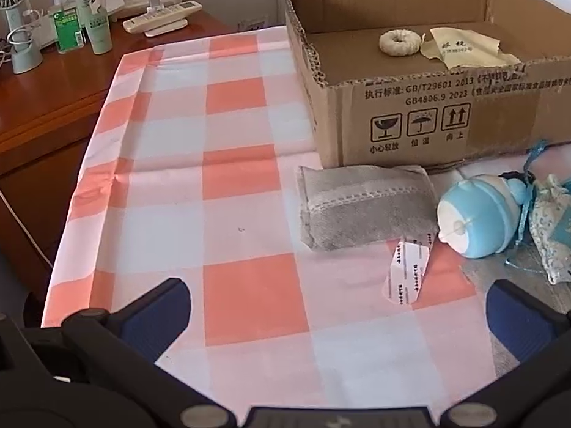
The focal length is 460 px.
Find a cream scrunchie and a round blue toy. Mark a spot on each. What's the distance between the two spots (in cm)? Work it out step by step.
Cream scrunchie: pixel (400, 43), depth ≈ 42.7 cm
Round blue toy: pixel (475, 217), depth ≈ 23.4 cm
Offset across the image ≈ 15.1 cm
Depth offset = 42.7 - 23.4 = 19.3 cm
Total distance = √(offset across the image² + depth offset²) = √(15.1² + 19.3²) = 24.5 cm
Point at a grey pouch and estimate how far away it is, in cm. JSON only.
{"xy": [365, 205], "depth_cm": 26.9}
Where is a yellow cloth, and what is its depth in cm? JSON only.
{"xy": [469, 51], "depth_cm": 39.9}
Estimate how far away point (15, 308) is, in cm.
52.5
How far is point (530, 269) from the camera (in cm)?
22.9
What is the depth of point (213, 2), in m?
0.997
